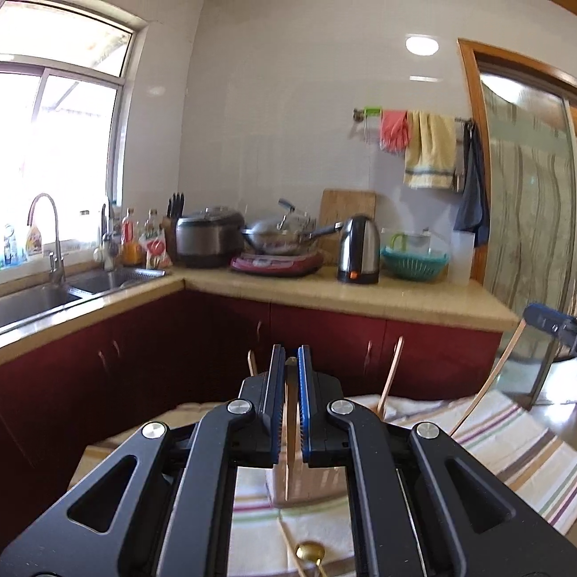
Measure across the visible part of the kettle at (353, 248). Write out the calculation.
True span ≈ 13.8 cm
Opposite edges: (339, 247), (379, 250)
Span in the image = √((379 − 339)² + (250 − 247)²) = 40 px
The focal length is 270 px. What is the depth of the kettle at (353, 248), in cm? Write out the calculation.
Distance from the camera = focal length × true span ÷ span in the image = 270 × 13.8 ÷ 40 = 93.2 cm
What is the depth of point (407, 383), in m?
0.763
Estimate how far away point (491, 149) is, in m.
1.081
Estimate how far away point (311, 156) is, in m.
1.253
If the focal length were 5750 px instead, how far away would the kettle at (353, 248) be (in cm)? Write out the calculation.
Distance from the camera = focal length × true span ÷ span in the image = 5750 × 13.8 ÷ 40 = 1983.8 cm
